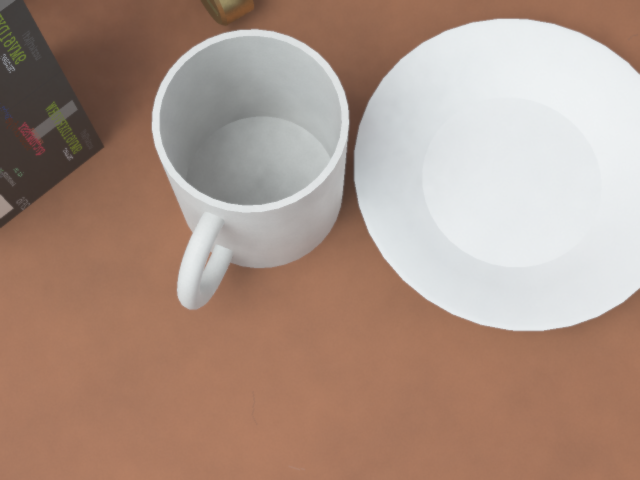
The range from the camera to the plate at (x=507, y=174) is 51.3 cm.
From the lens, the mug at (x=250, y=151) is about 51.6 cm away.
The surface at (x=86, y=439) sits 47.9 cm from the camera.
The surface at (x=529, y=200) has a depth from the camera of 50.9 cm.
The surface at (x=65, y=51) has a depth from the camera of 53.5 cm.
